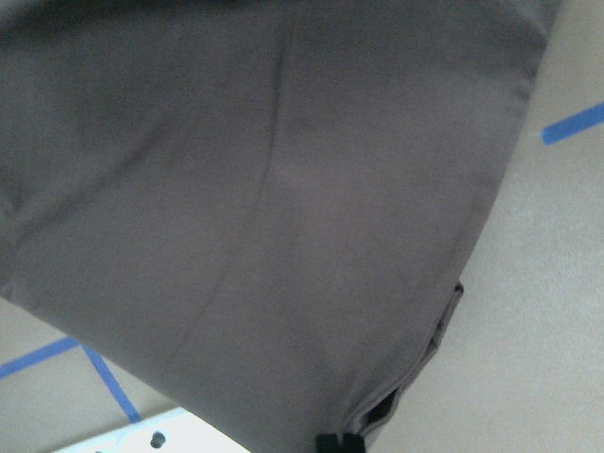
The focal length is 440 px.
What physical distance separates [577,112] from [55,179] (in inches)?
12.23

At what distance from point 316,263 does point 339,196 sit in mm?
43

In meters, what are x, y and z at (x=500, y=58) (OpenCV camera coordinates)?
(0.108, -0.091, 0.238)

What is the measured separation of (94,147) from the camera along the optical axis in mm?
271

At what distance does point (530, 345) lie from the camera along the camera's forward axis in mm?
273

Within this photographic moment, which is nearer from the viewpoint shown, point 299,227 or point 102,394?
point 299,227

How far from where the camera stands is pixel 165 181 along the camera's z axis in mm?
274

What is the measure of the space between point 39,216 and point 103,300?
2.68 inches

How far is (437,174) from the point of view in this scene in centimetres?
25.4

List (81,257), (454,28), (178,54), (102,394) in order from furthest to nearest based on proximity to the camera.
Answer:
1. (102,394)
2. (81,257)
3. (178,54)
4. (454,28)

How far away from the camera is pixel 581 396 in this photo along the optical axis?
0.276 meters

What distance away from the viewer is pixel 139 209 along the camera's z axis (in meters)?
0.278

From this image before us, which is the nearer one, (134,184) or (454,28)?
(454,28)

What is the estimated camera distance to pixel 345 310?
264 millimetres

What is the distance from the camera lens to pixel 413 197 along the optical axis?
257 millimetres

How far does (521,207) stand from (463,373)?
0.113 meters

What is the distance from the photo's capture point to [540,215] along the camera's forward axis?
254 mm

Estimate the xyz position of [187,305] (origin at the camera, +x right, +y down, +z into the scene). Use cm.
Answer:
(-7.4, 5.2, 28.0)

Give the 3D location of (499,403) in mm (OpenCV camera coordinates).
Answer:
(129, 117, 286)

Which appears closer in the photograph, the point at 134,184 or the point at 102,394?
the point at 134,184

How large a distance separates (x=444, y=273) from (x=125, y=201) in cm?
20.2

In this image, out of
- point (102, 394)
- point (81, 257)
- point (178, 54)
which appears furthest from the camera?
point (102, 394)
